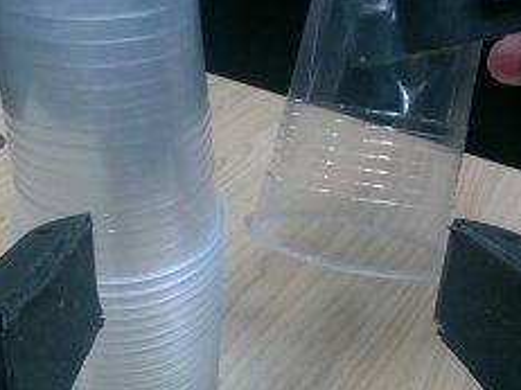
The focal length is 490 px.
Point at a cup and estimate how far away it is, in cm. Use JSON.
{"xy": [355, 204], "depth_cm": 13.6}
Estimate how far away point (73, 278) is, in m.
0.088
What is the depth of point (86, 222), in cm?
9.8
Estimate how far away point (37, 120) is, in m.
0.122
